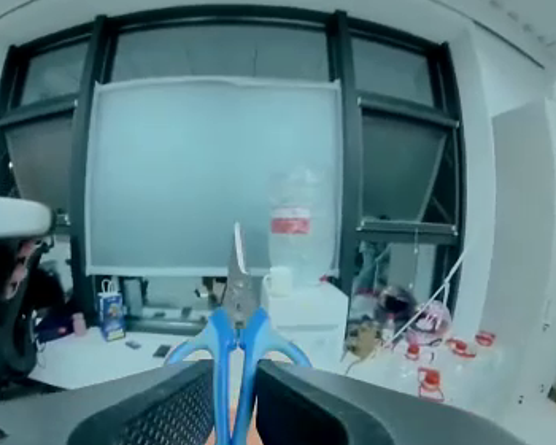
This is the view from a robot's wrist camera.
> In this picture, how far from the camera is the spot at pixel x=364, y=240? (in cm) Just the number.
145.6
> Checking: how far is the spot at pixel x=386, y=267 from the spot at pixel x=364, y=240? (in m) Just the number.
0.684
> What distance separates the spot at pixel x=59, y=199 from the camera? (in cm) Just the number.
132.3
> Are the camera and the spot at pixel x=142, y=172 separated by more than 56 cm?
Yes.
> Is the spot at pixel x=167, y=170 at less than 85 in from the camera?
Yes.
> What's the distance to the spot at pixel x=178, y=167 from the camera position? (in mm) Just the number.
1352
